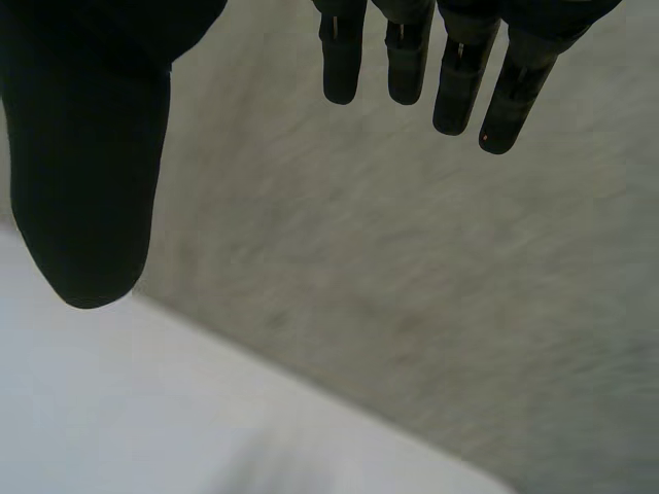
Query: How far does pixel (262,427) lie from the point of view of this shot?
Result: It's roughly 50.6 centimeters from the lens.
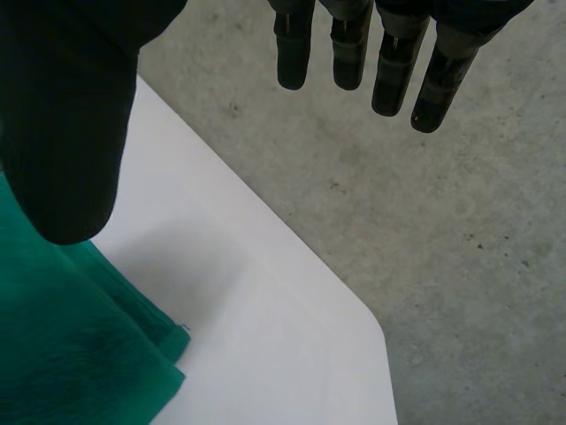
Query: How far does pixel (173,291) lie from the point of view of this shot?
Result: It's roughly 30.6 centimeters from the lens.
